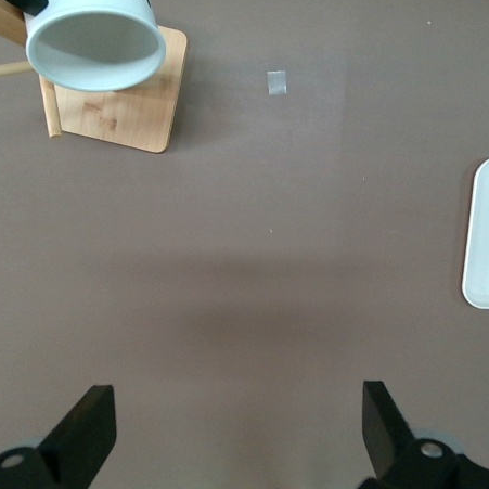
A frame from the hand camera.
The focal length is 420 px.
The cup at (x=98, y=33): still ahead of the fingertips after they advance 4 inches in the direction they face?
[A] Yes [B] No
A
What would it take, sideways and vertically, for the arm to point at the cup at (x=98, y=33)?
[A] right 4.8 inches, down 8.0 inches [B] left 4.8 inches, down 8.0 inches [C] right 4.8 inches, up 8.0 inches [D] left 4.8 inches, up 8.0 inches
D
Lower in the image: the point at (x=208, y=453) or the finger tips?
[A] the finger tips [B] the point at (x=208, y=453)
B
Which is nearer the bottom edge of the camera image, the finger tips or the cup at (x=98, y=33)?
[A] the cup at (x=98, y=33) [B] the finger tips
B
